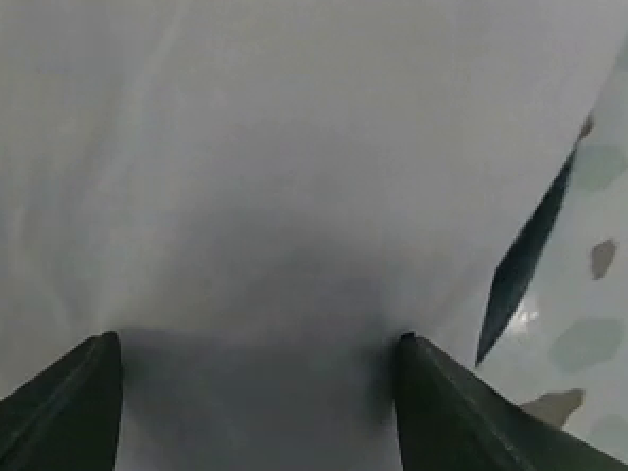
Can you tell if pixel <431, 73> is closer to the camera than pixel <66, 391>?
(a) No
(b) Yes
(a)
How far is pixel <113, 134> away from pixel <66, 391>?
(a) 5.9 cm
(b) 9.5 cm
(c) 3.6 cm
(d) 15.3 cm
(a)
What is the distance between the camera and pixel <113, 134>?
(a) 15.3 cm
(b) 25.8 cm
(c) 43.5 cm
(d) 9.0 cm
(a)
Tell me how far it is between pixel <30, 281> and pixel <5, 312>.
0.9 cm
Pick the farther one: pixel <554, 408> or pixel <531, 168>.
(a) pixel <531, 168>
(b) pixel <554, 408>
(b)
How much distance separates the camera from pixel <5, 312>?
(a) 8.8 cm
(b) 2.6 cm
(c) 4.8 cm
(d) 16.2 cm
(d)
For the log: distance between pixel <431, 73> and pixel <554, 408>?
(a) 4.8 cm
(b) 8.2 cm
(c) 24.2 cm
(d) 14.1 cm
(b)
